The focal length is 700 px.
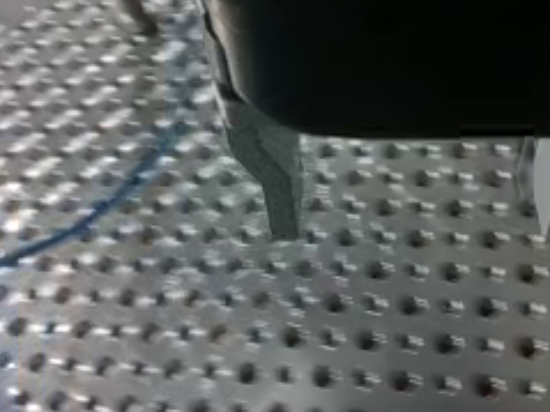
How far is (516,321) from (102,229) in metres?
0.177

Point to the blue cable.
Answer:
(90, 219)

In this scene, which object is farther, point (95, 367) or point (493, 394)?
point (95, 367)

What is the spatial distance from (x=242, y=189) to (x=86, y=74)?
0.120 metres

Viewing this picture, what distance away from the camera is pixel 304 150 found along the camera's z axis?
0.996 feet

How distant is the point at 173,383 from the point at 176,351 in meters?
0.012

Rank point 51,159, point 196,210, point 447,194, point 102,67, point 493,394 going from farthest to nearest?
point 102,67 → point 51,159 → point 196,210 → point 447,194 → point 493,394

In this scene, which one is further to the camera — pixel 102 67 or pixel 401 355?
pixel 102 67

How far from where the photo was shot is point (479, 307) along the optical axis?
244 millimetres

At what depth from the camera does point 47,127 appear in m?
0.356

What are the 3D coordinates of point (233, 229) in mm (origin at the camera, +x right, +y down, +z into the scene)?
(-17, 9, 293)

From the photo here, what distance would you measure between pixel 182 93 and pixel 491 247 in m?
0.168

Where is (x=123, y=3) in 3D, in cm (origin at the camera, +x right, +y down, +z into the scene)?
(-7.5, -10.1, 36.3)

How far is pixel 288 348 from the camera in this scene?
0.257 metres

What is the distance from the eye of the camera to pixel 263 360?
257 millimetres

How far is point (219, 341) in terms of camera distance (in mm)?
267

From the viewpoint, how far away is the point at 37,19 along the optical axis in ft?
1.326

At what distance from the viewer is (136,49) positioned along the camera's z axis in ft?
1.212
